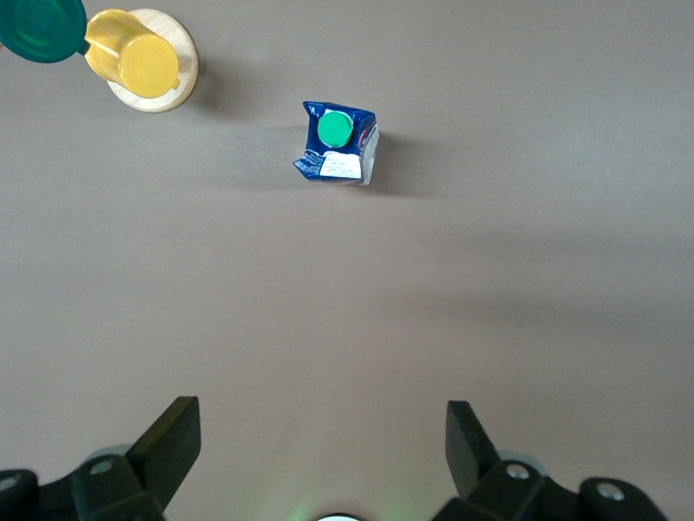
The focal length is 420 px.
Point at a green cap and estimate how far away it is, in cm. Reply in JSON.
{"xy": [336, 125], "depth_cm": 38.4}
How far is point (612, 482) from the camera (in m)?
0.10
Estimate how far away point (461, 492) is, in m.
0.14
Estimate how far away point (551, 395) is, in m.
0.64
